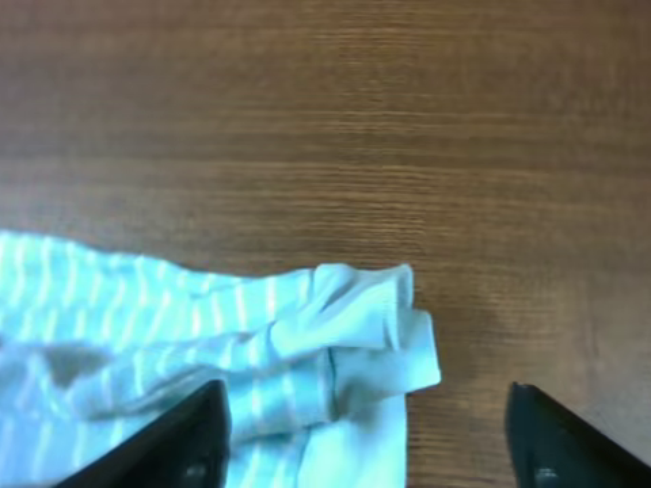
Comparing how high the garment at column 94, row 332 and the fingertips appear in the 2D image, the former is higher.
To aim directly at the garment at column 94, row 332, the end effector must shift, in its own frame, down.
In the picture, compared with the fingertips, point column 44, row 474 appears lower.
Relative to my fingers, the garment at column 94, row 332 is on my left.
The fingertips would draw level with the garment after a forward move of 0.059 m.
